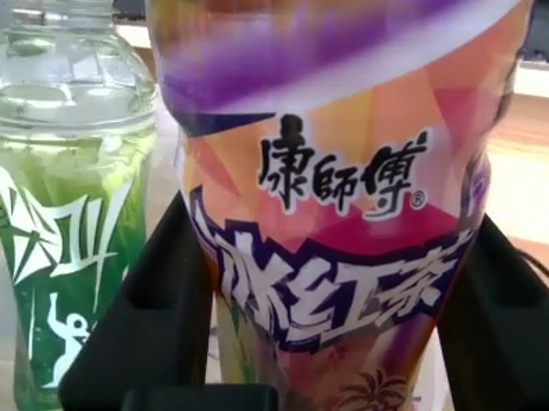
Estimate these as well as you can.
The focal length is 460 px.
The depth of the point at [179, 310] is 8.2 centimetres.
The distance from the camera to the point at [463, 110] is 6.4 centimetres.
The photo places the tea bottle at [342, 175] at a depth of 6.7 centimetres.
The point at [35, 220] lies at roughly 17.0 centimetres from the camera.
When the point at [31, 129] and the point at [325, 160] are compared by camera distance, the farther is the point at [31, 129].
The actual distance between the tea bottle at [342, 175] and the point at [179, 310] is close to 3.9 centimetres.
